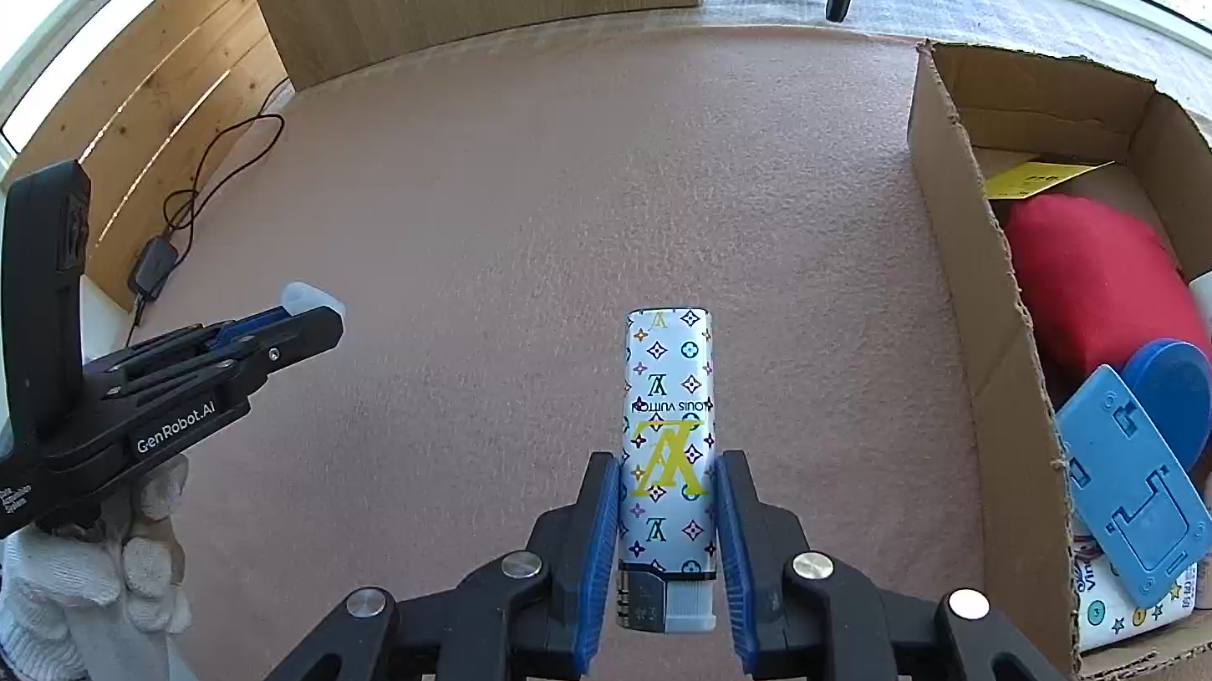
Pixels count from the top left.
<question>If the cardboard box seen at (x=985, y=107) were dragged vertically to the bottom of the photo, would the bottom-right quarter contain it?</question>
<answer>Yes</answer>
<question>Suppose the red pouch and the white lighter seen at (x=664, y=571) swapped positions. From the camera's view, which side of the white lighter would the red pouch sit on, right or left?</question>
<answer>Left</answer>
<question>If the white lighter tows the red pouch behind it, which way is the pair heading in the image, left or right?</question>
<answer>Left</answer>
